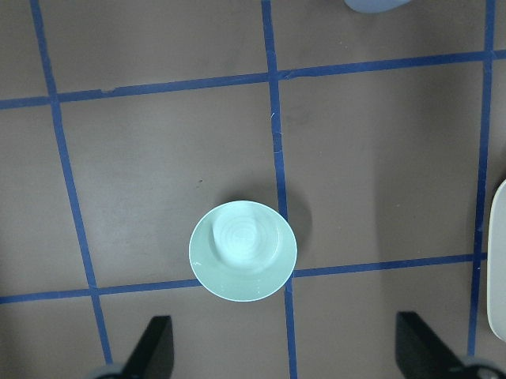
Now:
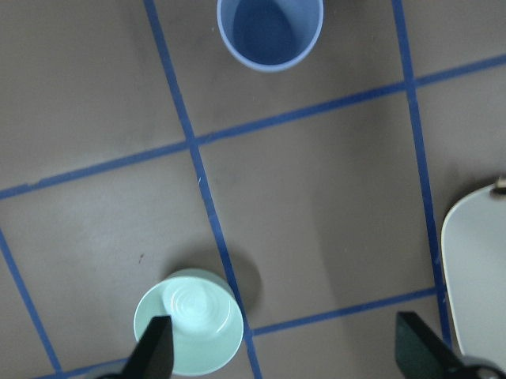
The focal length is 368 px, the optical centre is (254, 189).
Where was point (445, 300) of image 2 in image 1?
[480, 268]
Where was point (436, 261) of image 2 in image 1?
[479, 229]
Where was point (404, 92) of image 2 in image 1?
[481, 63]
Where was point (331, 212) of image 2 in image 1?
[391, 166]
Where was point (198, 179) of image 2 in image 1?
[272, 113]
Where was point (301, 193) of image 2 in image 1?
[367, 143]
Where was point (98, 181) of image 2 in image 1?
[174, 98]
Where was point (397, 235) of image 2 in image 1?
[447, 199]
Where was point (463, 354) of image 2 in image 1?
[487, 323]
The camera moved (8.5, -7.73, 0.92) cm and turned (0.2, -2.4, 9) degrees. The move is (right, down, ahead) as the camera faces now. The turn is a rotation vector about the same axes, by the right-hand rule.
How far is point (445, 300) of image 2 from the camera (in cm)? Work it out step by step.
Same point in image 1: (480, 268)
Lens distortion: small
Without the rotation = (480, 268) rotated by (-0.2, 2.4, -9) degrees = (512, 233)
Parallax in x = 512 - 445 = 67 px
Pixels from centre = 512 - 254 = 258 px
Depth = (focal length × move right - pixels from centre × move ahead) / parallax = (368 × 8.5 - 258 × 0.92) / 67 = (3128 - 237.36) / 67 = 2890.64 / 67 = 43.1 cm
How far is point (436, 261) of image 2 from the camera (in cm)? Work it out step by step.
Same point in image 1: (479, 229)
Lens distortion: small
Without the rotation = (479, 229) rotated by (-0.2, 2.4, -9) degrees = (504, 193)
Parallax in x = 504 - 436 = 68 px
Pixels from centre = 504 - 254 = 250 px
Depth = (focal length × move right - pixels from centre × move ahead) / parallax = (368 × 8.5 - 250 × 0.92) / 68 = (3128 - 230) / 68 = 2898 / 68 = 42.6 cm
